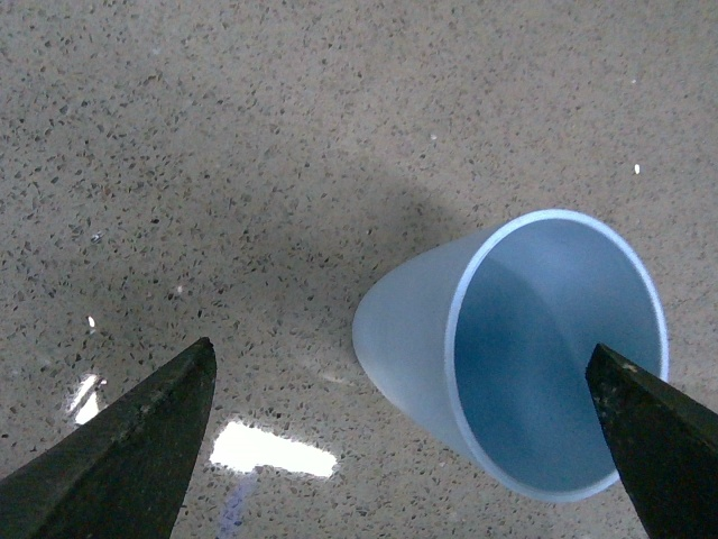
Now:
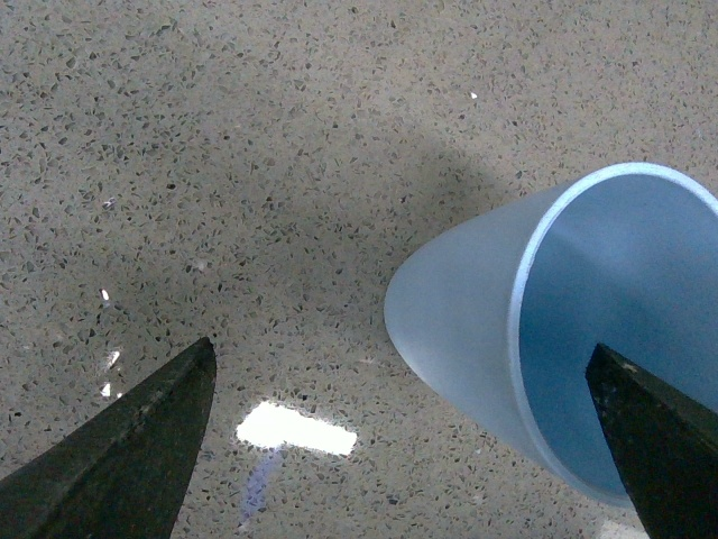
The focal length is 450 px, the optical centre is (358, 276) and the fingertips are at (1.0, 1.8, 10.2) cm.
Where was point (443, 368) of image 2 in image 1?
[401, 386]
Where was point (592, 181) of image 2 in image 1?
[517, 224]
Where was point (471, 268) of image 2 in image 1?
[420, 299]
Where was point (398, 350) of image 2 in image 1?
[365, 370]
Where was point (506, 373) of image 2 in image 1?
[445, 391]
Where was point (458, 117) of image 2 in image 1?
[419, 156]
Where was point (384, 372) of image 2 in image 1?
[352, 390]
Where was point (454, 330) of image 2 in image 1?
[406, 353]
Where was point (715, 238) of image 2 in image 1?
[626, 273]
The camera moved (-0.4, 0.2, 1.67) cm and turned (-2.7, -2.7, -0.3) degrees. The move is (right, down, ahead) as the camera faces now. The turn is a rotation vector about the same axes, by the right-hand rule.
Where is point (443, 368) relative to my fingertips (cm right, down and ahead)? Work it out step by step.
Same point in image 1: (401, 386)
Lens distortion: small
Corrected for the turn = (401, 386) rotated by (2.7, 2.7, 0.3) degrees = (421, 365)
Disparity in x = 421 - 443 = -22 px
Pixels from centre = 421 - 358 = 63 px
Depth = (focal length * move right - pixels from centre * move ahead) / disparity = (450 * (-0.4) - 63 * 1.67) / (-22) = (-180 - 105.21) / (-22) = -285.21 / (-22) = 13.0 cm
Right of the camera = (x - centre x) * depth / focal length = (443 - 358) * 13.0 / 450 = 2.5 cm
Down from the camera = (y - centre y) * depth / focal length = (368 - 276) * 13.0 / 450 = 2.7 cm
Offset = (right, down, depth) - fingertips = (2.5, 2.7, 13.0) - (1.0, 1.8, 10.2) = (1.5, 0.9, 2.8) cm
Between the fingers? no
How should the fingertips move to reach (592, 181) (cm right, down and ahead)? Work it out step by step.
Same point in image 1: (517, 224)
Lens distortion: small
Corrected for the turn = (517, 224) rotated by (2.7, 2.7, 0.3) degrees = (543, 202)
Disparity in x = 543 - 592 = -49 px
Pixels from centre = 543 - 358 = 185 px
Depth = (focal length * move right - pixels from centre * move ahead) / disparity = (450 * (-0.4) - 185 * 1.67) / (-49) = (-180 - 308.95) / (-49) = -488.95 / (-49) = 10.0 cm
Right of the camera = (x - centre x) * depth / focal length = (592 - 358) * 10.0 / 450 = 5.2 cm
Down from the camera = (y - centre y) * depth / focal length = (181 - 276) * 10.0 / 450 = -2.1 cm
Offset = (right, down, depth) - fingertips = (5.2, -2.1, 10.0) - (1.0, 1.8, 10.2) = (4.2, -3.9, -0.2) cm
Between the fingers? no
